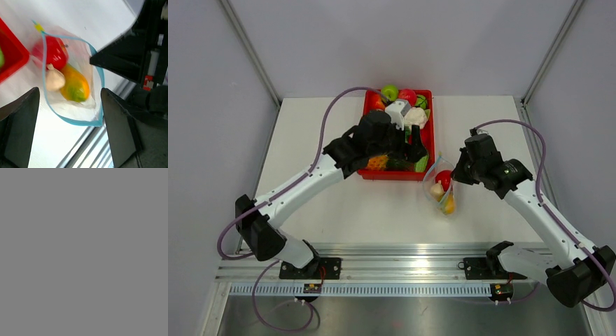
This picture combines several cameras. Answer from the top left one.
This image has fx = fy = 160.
**In this picture, how far from the camera is the orange-yellow mango seen at (x=75, y=84) (inches)?**
13.6 inches

**How far apart sideways are the gripper tips and the orange-yellow mango seen at (x=75, y=84), and in what direction (inches)?**
right by 0.2 inches

